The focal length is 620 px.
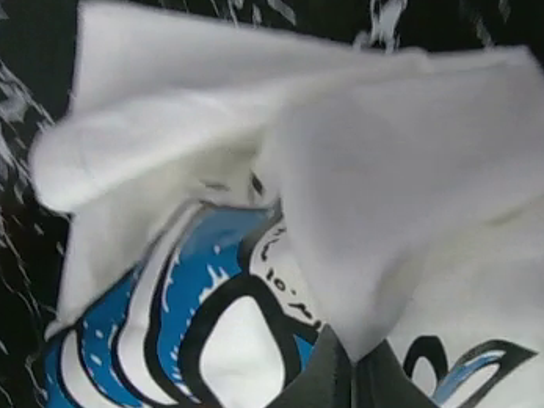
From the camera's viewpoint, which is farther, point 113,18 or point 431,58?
point 113,18

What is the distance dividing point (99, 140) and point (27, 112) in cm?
8.5

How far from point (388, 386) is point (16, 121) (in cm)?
30.2

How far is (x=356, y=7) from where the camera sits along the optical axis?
277mm

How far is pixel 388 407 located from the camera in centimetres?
8.9

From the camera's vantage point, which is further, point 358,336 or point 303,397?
point 358,336

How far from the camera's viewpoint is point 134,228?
0.306 m

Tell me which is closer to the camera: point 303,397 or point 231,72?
point 303,397

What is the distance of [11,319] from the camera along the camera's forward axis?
39.0 centimetres

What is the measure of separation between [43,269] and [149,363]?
0.166 meters

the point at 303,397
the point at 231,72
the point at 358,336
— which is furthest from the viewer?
the point at 231,72

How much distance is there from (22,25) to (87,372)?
0.592 ft

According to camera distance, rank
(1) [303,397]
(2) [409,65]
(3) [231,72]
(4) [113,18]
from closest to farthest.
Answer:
(1) [303,397] → (2) [409,65] → (3) [231,72] → (4) [113,18]

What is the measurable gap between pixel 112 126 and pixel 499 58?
0.558 ft

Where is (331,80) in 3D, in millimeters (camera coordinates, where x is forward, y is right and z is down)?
(268, 26, -52)

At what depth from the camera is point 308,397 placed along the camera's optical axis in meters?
0.096

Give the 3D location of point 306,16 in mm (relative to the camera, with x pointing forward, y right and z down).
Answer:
(286, 16, -84)

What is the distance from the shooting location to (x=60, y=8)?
0.324 m

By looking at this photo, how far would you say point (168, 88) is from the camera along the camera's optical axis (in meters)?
0.292

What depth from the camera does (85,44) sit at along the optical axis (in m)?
0.319

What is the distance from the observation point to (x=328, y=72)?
0.890 ft

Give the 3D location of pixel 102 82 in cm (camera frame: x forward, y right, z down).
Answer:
(31.4, -8.0, -5.7)

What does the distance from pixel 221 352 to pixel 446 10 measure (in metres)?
0.171
